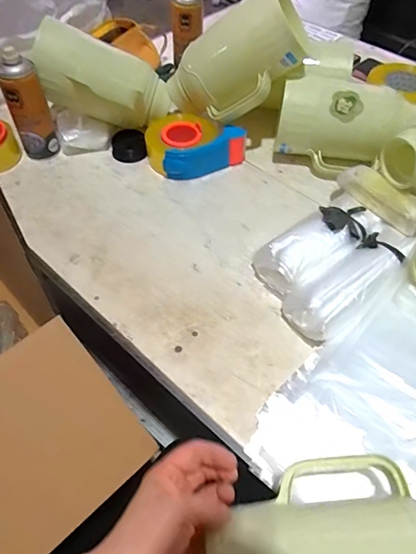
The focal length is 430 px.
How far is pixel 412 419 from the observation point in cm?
49.0

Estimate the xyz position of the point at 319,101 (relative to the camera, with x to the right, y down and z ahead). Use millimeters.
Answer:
(189, -297, 717)

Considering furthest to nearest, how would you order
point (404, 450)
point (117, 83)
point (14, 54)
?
point (117, 83)
point (14, 54)
point (404, 450)

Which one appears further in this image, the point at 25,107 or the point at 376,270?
the point at 25,107

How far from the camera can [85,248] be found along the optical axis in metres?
0.67

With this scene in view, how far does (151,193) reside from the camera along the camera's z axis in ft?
2.42

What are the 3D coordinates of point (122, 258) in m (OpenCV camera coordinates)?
(-0.132, -0.028, 0.657)

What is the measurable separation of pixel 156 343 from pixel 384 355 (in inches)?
11.63

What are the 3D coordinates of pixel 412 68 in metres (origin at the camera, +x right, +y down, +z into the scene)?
(0.394, -0.401, 0.818)

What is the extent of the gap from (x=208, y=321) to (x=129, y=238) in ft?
0.65

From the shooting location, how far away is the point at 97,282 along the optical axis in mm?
627

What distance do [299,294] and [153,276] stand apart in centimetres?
21.6

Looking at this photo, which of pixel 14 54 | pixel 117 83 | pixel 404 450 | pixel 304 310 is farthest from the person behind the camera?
pixel 117 83

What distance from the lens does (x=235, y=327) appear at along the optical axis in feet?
1.93

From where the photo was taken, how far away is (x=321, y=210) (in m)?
0.66

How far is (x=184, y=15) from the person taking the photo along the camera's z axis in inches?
33.99

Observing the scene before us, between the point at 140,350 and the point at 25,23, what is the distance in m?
0.94

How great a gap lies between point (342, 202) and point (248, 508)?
19.12 inches

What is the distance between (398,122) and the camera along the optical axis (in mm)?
735

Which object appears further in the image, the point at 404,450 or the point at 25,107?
the point at 25,107

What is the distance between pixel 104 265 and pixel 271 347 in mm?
278

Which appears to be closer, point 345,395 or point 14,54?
point 345,395

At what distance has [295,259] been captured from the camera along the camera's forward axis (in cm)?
58.7
